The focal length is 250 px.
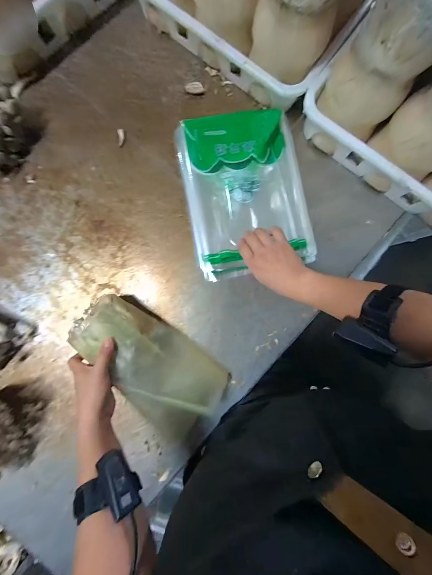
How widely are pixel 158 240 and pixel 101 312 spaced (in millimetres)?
196

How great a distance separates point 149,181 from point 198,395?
1.523ft

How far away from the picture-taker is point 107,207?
20.66 inches

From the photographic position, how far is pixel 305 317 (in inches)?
20.27

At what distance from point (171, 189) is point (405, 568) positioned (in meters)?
0.584

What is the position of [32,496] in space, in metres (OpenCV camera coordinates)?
(-0.372, 0.424, 0.497)

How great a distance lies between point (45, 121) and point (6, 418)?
0.621 m

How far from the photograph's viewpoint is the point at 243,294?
52.3 centimetres

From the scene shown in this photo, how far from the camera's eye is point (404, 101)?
0.417m

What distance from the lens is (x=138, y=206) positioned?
53.2 cm

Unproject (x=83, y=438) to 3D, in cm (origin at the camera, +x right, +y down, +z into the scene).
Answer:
(-19.0, 21.7, 35.2)

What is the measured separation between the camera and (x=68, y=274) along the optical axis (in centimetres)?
52.9

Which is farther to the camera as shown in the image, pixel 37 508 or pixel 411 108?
pixel 37 508

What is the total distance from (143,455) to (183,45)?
2.895 feet

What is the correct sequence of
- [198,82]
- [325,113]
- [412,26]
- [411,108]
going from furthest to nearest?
[198,82] > [325,113] > [411,108] > [412,26]

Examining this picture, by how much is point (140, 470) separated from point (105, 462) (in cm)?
23.9

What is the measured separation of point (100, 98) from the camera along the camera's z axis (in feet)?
1.788

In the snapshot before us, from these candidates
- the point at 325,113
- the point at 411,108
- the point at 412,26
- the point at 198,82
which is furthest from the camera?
the point at 198,82

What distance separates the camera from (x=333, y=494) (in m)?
0.189

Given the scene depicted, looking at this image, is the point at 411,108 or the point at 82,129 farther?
the point at 82,129

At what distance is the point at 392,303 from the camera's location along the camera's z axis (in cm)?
31.2

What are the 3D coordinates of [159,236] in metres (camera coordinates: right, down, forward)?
(-0.123, -0.111, 0.534)
